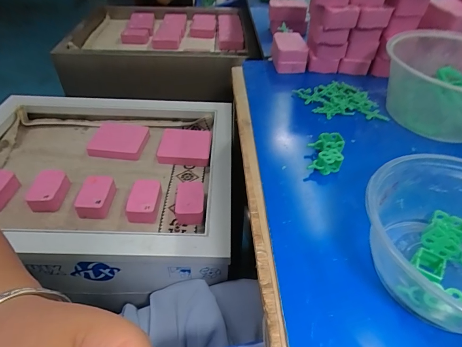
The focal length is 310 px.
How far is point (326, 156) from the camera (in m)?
0.314
